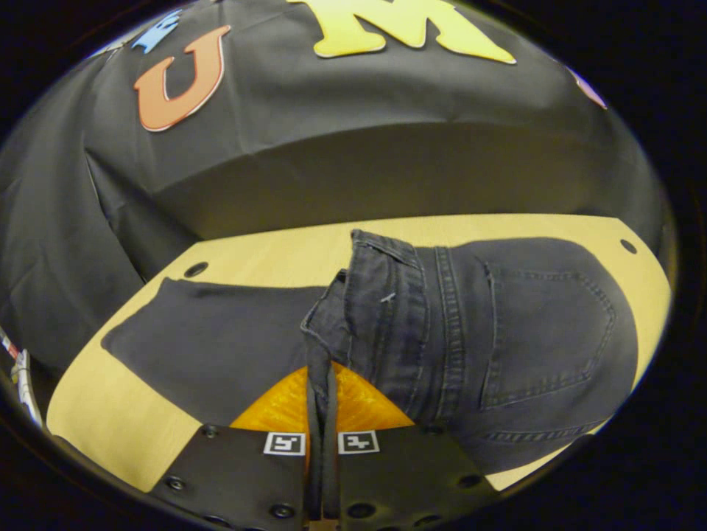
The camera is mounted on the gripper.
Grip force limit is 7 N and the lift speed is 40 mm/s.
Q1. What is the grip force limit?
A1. The grip force limit is 7 N.

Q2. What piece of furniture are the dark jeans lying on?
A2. Table

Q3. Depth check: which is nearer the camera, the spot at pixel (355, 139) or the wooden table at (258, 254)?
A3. the spot at pixel (355, 139)

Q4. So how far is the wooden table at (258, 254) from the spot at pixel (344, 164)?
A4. 8.6 inches

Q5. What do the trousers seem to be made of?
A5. Dark denim

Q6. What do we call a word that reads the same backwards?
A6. A palindrome

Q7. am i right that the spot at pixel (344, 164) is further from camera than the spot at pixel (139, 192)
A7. no

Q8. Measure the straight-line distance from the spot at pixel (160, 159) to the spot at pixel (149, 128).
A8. 3.6 inches

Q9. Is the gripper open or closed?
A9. Closed on some fabric

